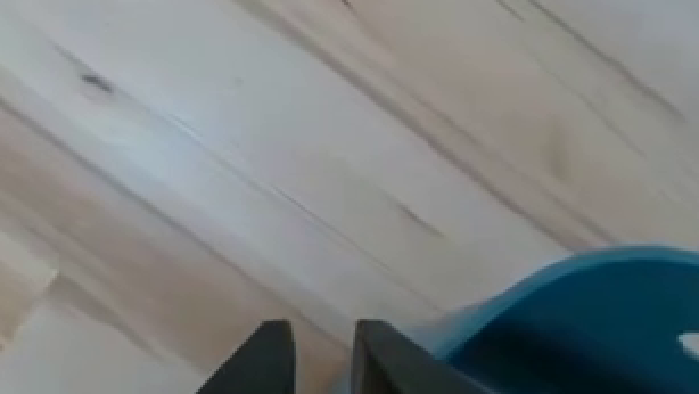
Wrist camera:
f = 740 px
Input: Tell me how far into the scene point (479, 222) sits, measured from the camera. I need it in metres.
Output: approximately 0.268 metres
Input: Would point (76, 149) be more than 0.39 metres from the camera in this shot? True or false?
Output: false
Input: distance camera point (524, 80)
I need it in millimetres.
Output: approximately 283 millimetres
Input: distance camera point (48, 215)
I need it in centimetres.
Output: approximately 22.8 centimetres
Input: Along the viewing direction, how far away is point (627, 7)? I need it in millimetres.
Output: approximately 299 millimetres
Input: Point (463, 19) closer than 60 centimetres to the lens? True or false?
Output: true
